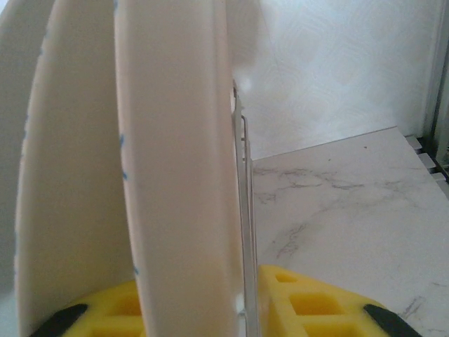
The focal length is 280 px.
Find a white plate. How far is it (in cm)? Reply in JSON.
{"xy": [175, 83], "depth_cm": 5.1}
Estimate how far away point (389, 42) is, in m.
0.248
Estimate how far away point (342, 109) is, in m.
0.298
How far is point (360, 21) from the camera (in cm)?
23.7
